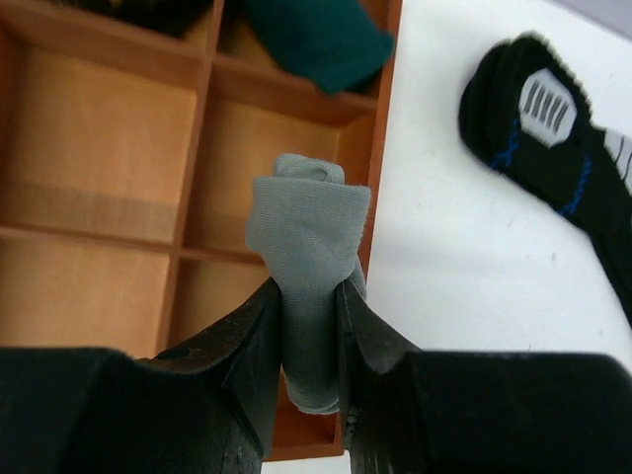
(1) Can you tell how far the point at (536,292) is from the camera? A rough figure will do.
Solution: 30 cm.
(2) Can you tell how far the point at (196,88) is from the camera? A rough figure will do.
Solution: 19 cm.
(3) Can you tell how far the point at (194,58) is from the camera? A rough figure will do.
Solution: 16 cm.
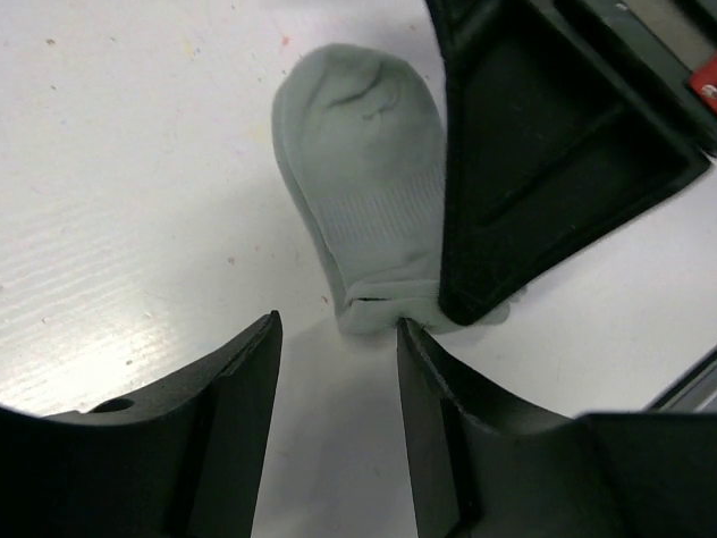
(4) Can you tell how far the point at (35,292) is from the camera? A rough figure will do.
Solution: 17 cm.
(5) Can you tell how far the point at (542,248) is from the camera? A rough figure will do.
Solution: 13 cm.
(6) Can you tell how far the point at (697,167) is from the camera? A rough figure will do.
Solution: 10 cm.
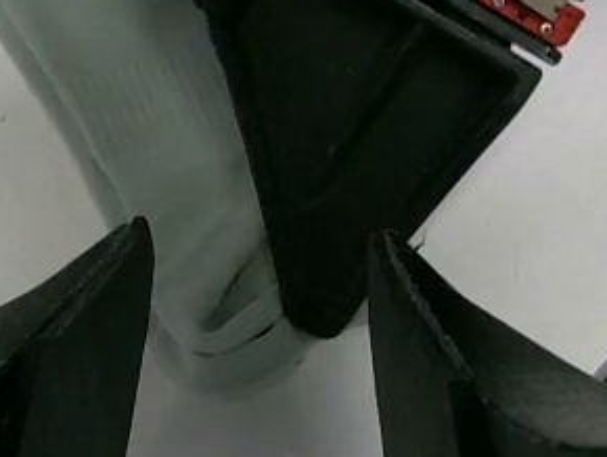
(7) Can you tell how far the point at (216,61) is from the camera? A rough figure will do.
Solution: 22 cm.
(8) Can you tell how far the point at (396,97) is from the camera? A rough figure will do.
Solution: 16 cm.
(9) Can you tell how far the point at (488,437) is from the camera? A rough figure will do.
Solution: 6 cm.
